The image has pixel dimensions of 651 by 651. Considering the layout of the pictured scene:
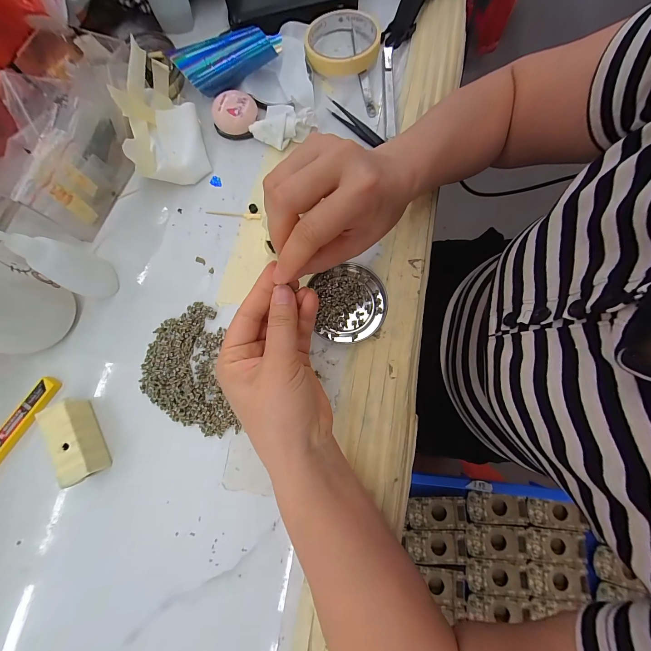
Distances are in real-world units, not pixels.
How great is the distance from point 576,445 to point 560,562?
0.486 metres

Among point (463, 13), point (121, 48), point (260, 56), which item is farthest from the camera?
point (463, 13)

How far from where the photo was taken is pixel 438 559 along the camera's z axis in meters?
0.463

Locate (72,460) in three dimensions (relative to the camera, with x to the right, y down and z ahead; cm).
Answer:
(-20.3, 10.8, 22.3)

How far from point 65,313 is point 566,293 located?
0.421m

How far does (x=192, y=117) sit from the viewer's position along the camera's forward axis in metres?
0.307

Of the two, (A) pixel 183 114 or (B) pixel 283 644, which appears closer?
(B) pixel 283 644

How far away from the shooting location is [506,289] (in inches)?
9.86

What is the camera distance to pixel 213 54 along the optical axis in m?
0.293

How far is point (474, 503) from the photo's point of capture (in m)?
0.483

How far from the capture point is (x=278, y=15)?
13.06 inches

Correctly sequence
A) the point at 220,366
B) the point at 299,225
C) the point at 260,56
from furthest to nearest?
the point at 260,56 > the point at 220,366 > the point at 299,225

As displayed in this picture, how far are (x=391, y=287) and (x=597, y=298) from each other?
0.148 meters

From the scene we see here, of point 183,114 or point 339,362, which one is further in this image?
point 183,114

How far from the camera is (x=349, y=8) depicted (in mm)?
335

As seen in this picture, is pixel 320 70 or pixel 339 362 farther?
pixel 320 70

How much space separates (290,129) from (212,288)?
19.1 centimetres

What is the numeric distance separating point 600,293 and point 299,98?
1.116ft

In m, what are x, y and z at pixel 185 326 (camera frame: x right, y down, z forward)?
(-0.133, 0.001, 0.265)

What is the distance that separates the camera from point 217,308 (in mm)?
275

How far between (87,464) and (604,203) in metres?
0.426

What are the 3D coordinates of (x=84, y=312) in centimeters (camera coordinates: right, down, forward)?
(-23.6, -1.3, 27.3)

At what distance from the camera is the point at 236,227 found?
11.52 inches
